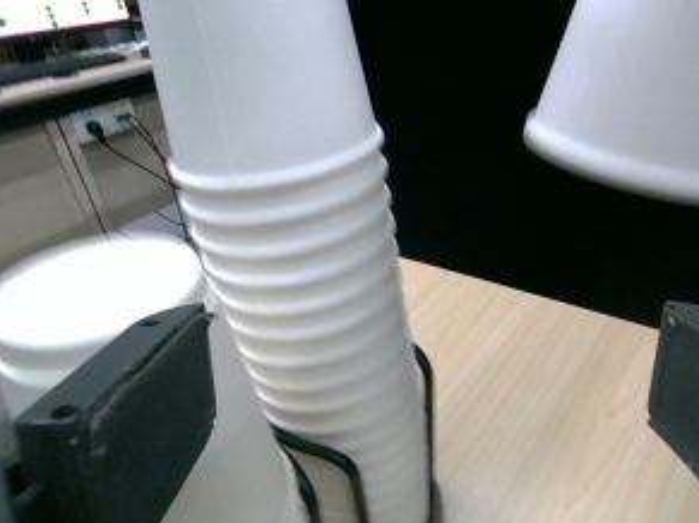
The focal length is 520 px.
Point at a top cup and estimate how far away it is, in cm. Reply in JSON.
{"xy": [258, 70], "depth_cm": 17.5}
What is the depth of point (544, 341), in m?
0.486
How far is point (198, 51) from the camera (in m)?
0.173
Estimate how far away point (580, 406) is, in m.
0.417
